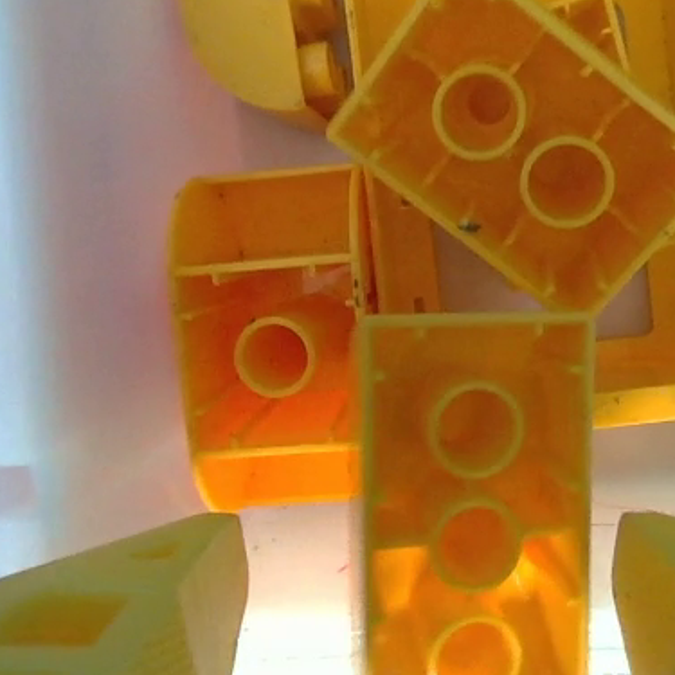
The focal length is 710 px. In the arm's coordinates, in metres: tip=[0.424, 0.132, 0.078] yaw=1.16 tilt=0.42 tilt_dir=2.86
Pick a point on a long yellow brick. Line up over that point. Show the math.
Long yellow brick: at (470, 531)
Where the gripper would land: (430, 538)
Offset right in the picture ≈ 0.005 m
Offset up in the picture ≈ 0.001 m
Picture right, in the arm's axes = (cos(yaw), sin(yaw)) = (cos(1.16), sin(1.16)) = (0.399, 0.917)
Picture up, in the arm's axes = (-sin(yaw), cos(yaw)) = (-0.917, 0.399)
Move = offset right * picture right + offset up * picture up = 0.005 * (0.399, 0.917) + 0.001 * (-0.917, 0.399) = (0.001, 0.005) m
Goal = tip + move = (0.424, 0.132) + (0.001, 0.005) = (0.425, 0.137) m
Length of the move = sqrt(0.001^2 + 0.005^2) = 0.005 m
Lined up before the move (within 0.02 m)? 0.005 < 0.02, so yes
